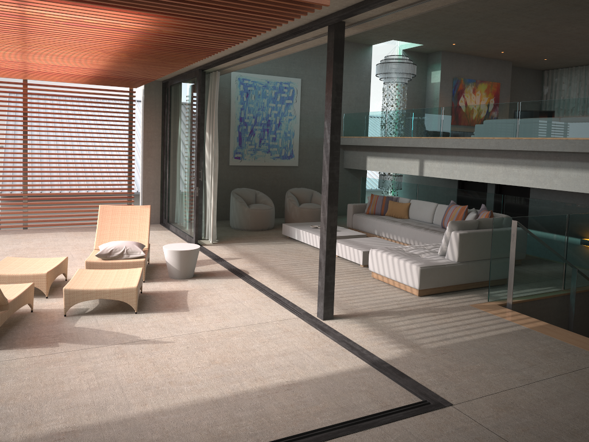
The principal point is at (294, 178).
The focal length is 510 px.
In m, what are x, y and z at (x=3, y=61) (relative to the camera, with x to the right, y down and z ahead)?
(-4.05, -1.63, 7.07)

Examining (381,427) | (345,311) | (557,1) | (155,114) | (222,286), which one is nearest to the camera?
(381,427)

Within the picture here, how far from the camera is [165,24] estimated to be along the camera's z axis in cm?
447

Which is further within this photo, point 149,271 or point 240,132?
point 240,132

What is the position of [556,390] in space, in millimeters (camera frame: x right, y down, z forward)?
(1937, 1567, 3757)

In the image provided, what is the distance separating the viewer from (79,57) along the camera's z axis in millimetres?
6522

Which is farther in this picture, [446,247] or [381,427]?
[446,247]

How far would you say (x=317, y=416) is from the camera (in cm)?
332

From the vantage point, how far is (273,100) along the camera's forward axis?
11.6 meters

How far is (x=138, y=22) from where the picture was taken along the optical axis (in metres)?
4.46

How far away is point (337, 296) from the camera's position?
19.4ft

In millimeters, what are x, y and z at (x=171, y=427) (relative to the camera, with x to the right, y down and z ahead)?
(-760, 1536, 3130)

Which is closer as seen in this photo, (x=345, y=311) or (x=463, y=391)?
(x=463, y=391)

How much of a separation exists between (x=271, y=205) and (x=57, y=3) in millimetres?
7031

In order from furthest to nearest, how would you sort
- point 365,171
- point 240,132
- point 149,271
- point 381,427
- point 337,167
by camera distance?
point 365,171
point 240,132
point 149,271
point 337,167
point 381,427

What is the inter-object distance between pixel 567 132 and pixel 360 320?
4484 mm

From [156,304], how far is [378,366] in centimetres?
257

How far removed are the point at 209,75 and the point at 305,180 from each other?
416 cm

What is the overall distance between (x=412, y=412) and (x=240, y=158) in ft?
27.8

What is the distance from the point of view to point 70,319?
4.92 m

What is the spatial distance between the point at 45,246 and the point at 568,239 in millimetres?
7691

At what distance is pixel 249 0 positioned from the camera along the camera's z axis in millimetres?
3634

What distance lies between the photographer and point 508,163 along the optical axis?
8.33 meters
